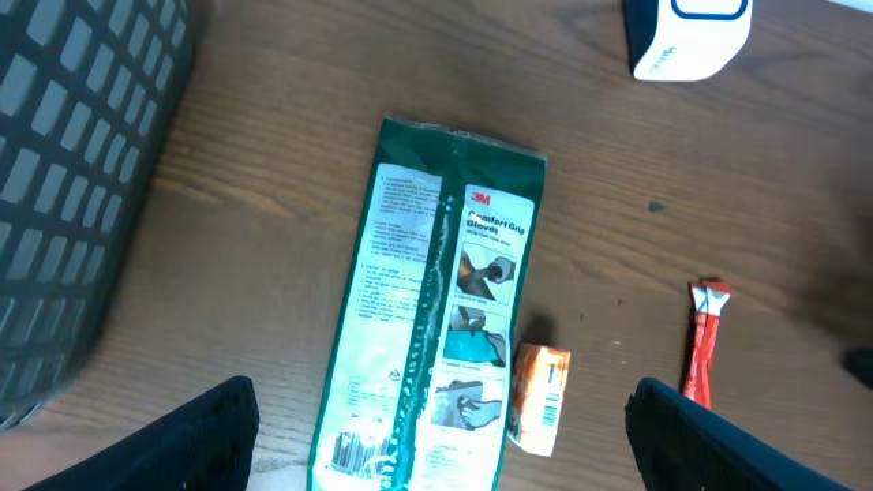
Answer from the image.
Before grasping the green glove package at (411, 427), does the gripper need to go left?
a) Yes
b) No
a) Yes
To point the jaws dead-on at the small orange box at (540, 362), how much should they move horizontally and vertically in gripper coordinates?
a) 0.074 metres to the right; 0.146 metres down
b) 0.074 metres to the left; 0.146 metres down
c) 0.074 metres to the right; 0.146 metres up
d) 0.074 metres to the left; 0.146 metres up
a) 0.074 metres to the right; 0.146 metres down
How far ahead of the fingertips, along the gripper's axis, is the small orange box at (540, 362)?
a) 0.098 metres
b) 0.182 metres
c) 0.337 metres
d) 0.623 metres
b) 0.182 metres
